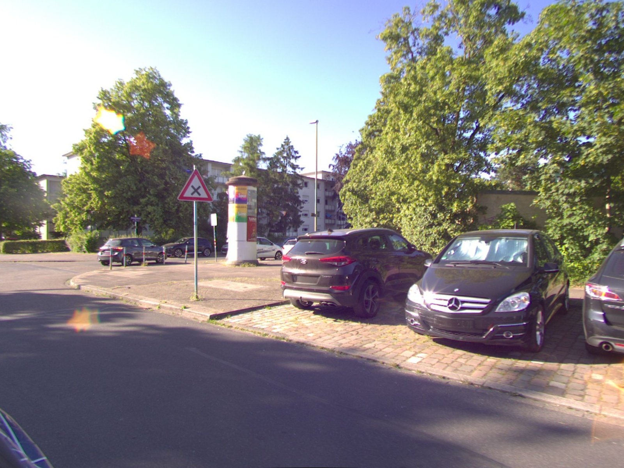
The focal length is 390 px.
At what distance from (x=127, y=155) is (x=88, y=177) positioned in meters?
4.82

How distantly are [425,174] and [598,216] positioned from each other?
5.28 m

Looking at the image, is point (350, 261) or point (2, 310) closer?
point (350, 261)

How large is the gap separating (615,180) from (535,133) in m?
2.80

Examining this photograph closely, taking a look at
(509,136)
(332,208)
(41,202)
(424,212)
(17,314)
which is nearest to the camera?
(17,314)

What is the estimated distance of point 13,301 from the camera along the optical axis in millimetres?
9471

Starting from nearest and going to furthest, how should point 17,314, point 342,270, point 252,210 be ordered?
point 342,270 < point 17,314 < point 252,210

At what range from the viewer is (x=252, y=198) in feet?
61.2

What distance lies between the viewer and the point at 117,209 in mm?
33741

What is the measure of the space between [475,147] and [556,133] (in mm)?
3425

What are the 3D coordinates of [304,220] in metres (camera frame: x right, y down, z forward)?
(-1.40, -2.45, 71.82)

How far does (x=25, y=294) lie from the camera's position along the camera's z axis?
34.7 ft

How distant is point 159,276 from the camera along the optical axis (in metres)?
14.2

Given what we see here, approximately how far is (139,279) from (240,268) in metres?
4.74

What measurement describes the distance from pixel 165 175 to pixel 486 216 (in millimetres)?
32095

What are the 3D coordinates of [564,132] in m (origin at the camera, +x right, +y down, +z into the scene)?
(5.94, -2.31, 9.07)

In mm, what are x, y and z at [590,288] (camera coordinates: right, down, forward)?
(3157, 601, 4373)

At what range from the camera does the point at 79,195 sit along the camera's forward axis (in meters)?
36.2

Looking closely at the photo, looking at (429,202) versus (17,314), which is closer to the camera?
(17,314)

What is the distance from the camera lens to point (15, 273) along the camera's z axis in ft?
56.3

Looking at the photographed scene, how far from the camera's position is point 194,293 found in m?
9.86

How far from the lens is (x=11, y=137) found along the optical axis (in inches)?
2820

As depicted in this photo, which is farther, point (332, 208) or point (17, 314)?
point (332, 208)
